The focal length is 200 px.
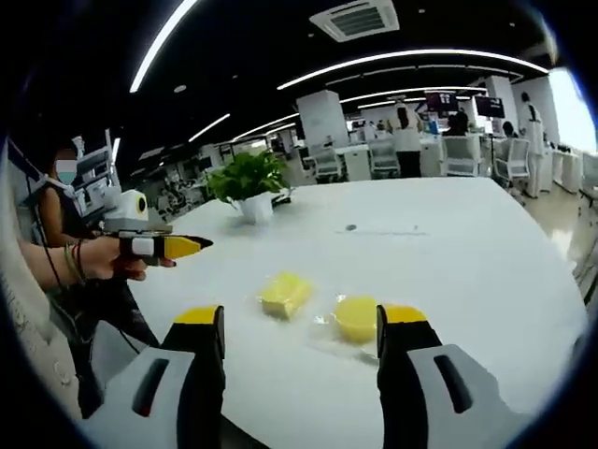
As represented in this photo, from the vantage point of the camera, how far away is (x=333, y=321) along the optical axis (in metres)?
0.319

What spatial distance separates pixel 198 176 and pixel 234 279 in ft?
19.590

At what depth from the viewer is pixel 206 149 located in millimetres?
5398

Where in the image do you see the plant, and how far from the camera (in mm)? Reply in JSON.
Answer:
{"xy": [247, 183], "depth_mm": 752}

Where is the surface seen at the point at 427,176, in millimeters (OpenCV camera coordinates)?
(1918, -679, 2475)

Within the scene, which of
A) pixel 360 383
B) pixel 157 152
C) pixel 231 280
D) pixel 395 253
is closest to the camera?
pixel 360 383

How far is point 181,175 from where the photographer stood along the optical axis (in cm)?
522.2

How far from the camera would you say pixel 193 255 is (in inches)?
29.33

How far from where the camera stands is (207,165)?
217.23 inches

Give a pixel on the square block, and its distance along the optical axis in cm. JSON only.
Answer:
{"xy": [286, 292], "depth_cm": 36.8}

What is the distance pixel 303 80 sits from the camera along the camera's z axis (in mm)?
3761

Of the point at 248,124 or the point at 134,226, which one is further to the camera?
the point at 248,124

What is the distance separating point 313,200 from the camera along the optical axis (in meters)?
1.003

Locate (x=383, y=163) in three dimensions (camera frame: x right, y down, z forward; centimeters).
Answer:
(135.5, -94.4, 291.1)

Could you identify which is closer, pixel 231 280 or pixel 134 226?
pixel 134 226

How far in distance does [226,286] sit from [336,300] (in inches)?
12.00

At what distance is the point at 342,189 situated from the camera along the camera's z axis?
1.063m

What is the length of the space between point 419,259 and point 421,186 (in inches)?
22.65

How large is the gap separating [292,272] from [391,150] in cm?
299.8
